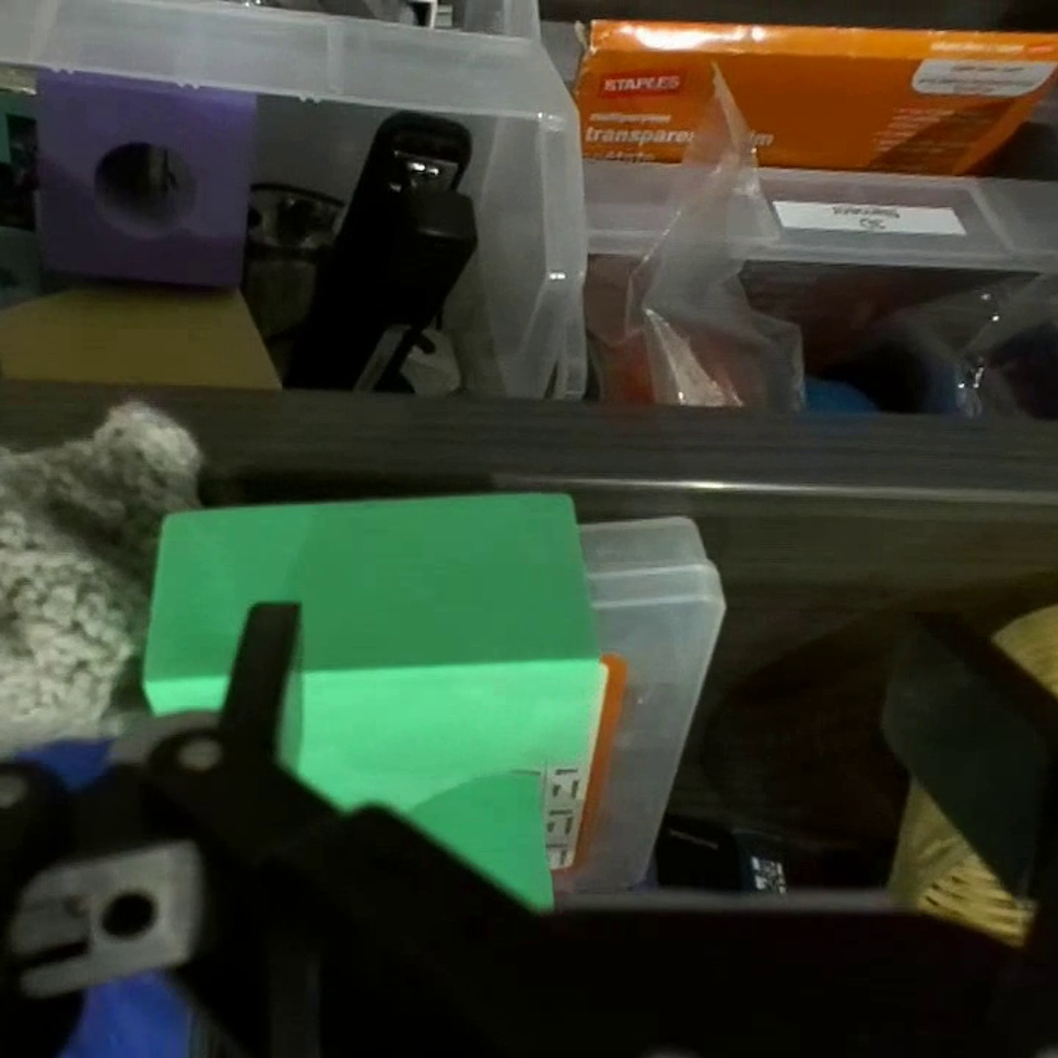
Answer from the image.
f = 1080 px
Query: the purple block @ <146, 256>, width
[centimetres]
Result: Something like 7.4 centimetres.
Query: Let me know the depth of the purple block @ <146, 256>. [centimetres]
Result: About 41.3 centimetres from the camera.
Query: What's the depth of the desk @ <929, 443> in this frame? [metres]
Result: Approximately 0.248 metres.
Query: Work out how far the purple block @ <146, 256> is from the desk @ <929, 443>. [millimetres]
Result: Straight line: 287 millimetres.
